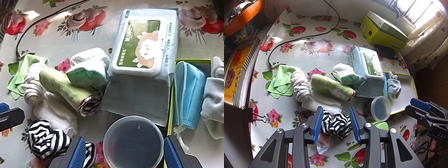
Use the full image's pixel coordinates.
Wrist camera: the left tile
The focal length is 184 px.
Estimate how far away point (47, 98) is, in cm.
31.6
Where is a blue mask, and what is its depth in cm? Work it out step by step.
Location: (186, 95)
Edges: (185, 129), (191, 64)
Span in pixels = √((191 - 185)² + (129 - 64)²) = 65 px
Real span ≈ 8.7 cm
Depth = focal length × real span / span in pixels = 184 × 8.7 / 65 = 24.6 cm
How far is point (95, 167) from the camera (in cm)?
26.4
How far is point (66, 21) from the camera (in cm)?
40.0
